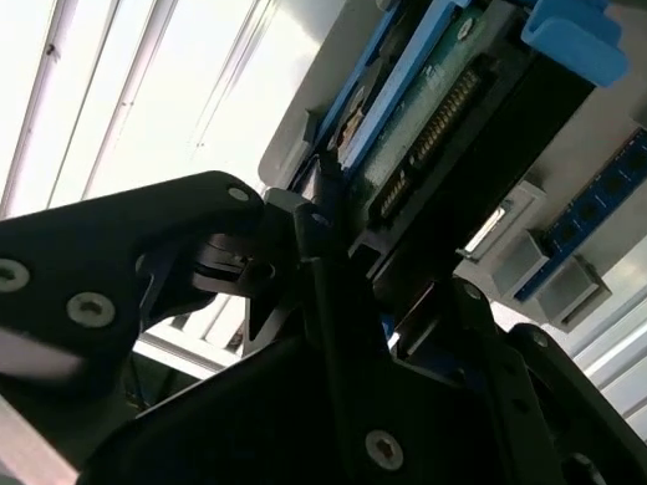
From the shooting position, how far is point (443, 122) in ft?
0.36

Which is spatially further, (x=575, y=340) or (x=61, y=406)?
(x=575, y=340)

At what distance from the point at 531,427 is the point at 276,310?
0.05 metres

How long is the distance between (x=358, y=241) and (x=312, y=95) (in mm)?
144

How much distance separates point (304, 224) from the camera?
0.368 feet

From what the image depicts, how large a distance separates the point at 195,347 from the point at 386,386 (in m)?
0.29

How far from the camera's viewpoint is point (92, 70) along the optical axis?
248 mm

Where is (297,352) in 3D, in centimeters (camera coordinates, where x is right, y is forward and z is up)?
(-0.4, 8.2, -1.8)

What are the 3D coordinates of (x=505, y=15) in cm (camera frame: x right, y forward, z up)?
(3.8, 10.2, 4.8)

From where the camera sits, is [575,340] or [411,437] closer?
[411,437]

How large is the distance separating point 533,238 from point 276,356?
0.23 meters

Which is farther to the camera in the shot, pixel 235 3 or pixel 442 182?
pixel 235 3

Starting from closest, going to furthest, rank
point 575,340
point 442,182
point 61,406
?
point 61,406
point 442,182
point 575,340

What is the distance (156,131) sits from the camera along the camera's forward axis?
0.26 m

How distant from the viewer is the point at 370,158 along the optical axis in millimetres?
146

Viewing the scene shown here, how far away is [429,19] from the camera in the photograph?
140mm

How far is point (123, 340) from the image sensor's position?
6.7 centimetres

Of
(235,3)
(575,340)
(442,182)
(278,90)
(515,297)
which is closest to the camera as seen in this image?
(442,182)

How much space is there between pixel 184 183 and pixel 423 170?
2.08 inches

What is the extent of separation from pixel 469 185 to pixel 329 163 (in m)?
0.07

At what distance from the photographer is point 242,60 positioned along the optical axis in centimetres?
24.1

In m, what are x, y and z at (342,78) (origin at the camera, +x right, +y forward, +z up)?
(0.009, 0.238, 0.079)

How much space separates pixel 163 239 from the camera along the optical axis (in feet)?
0.29
